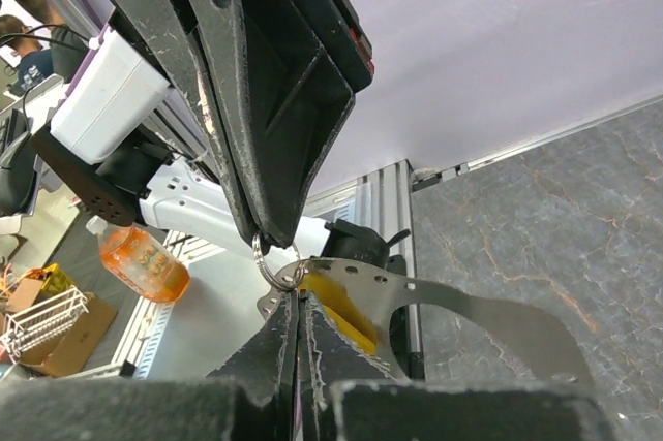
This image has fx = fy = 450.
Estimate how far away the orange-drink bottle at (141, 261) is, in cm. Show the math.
Actual span ≈ 18.0 cm
Edge pixels: (103, 230), (182, 296)
Apparent span = sqrt((182 - 103)^2 + (296 - 230)^2) = 103 px
Depth = focal length * actual span / apparent span = 450 * 18.0 / 103 = 78.6 cm
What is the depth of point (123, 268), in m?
0.76
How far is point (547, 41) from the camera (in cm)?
57.7
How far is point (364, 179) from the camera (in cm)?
76.2
